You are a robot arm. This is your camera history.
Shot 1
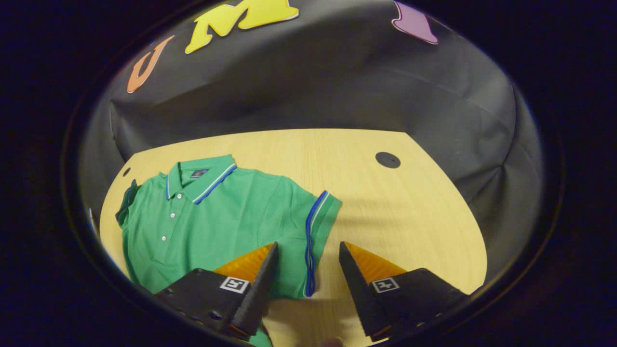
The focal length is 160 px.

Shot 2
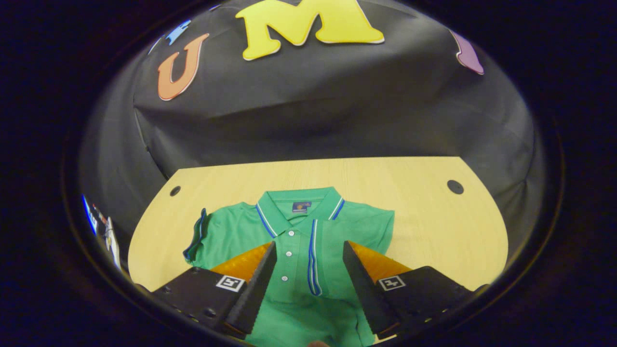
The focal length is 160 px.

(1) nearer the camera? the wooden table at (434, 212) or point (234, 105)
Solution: the wooden table at (434, 212)
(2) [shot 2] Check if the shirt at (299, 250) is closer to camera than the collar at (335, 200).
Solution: yes
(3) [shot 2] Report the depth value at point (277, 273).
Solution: 18.6 cm
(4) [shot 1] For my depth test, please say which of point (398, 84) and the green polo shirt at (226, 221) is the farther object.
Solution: point (398, 84)
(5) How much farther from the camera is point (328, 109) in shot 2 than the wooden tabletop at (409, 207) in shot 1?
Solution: 15.4 cm
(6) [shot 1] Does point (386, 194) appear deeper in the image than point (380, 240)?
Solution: yes
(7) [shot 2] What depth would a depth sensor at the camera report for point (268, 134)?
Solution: 42.8 cm
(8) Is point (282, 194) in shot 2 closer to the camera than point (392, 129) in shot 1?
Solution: yes
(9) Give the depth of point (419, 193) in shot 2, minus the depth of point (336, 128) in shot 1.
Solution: -12.5 cm
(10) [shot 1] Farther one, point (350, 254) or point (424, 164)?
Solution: point (424, 164)
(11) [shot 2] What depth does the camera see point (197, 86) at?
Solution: 29.6 cm
